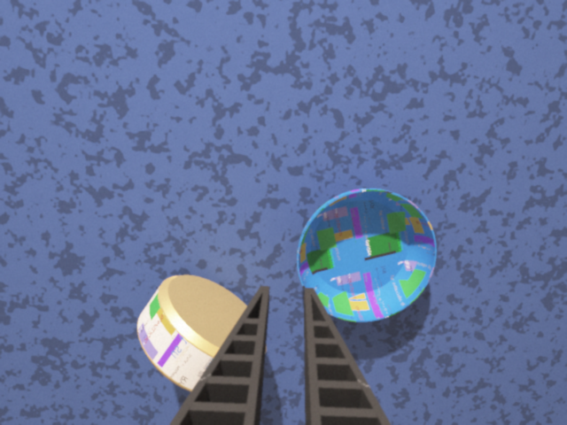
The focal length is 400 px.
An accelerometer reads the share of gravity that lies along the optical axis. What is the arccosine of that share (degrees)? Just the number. 15
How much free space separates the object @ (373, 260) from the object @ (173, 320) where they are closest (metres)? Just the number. 0.04
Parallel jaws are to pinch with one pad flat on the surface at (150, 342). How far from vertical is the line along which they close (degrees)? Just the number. 45
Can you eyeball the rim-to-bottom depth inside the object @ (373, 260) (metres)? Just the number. 0.02
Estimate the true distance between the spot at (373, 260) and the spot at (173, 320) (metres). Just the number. 0.16
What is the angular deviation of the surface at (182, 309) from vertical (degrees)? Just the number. 0
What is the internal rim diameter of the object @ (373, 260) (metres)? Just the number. 0.10
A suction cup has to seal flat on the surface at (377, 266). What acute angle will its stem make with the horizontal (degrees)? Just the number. 90
